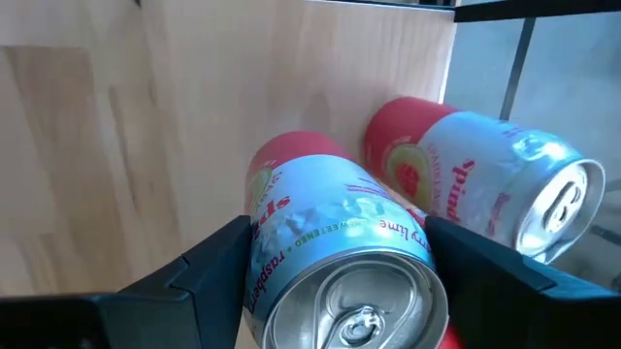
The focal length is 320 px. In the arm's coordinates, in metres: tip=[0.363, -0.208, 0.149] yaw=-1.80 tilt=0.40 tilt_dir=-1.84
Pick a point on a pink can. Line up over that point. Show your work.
Pink can: pixel (334, 256)
Going straight down, the gripper lands at: (347, 228)
Offset right in the image ≈ -0.017 m
Offset up in the image ≈ 0.010 m (measured parallel to the ground, though from here the point appears below the landing spot)
Image right, in the arm's axes = (cos(yaw), sin(yaw)) = (cos(-1.80), sin(-1.80)) = (-0.227, -0.974)
Image up, in the arm's axes = (-sin(yaw), cos(yaw)) = (0.974, -0.227)
Move = offset right · image right + offset up · image up = -0.017 · (-0.227, -0.974) + 0.010 · (0.974, -0.227) = (0.014, 0.014) m
New position = tip + move = (0.363, -0.208) + (0.014, 0.014) = (0.377, -0.194) m
Distance to move = √(0.014² + 0.014²) = 0.01980 m
Lined up before the move (within 0.02 m)? 0.01980 < 0.02, so yes
